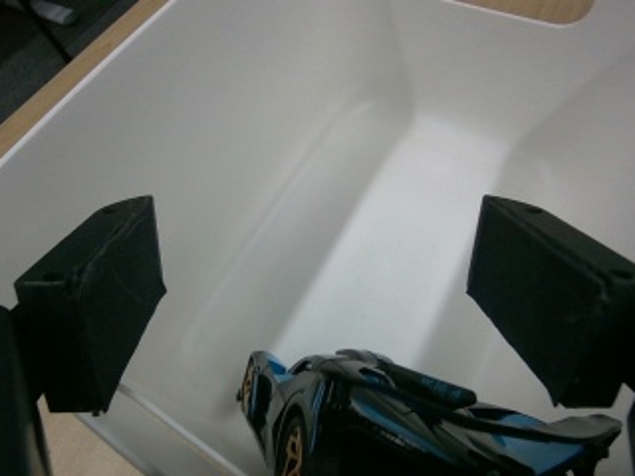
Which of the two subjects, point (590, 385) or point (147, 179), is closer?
point (590, 385)

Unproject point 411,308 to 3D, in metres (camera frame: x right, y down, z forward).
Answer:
(0.054, 0.041, 0.252)

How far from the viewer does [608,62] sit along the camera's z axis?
23.6cm

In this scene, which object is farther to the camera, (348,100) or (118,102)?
(348,100)

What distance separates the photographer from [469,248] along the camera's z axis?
0.269 m

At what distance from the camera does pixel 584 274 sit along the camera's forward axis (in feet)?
0.249

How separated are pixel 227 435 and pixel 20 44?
1.808 m

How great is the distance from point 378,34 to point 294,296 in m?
0.176

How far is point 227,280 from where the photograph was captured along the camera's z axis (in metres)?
0.262

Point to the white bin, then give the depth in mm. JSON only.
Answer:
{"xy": [199, 119], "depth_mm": 205}

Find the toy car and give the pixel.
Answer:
(407,417)

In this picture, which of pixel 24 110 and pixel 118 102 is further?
pixel 24 110

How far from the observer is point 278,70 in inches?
9.69

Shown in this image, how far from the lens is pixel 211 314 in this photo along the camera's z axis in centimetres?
25.3

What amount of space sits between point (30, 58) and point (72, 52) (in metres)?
0.175

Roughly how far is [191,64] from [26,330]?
15.1 cm

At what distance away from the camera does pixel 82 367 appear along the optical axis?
0.071 metres

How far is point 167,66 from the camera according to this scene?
17.6 centimetres

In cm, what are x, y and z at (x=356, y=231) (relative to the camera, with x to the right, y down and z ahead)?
(2.4, -0.4, 27.7)
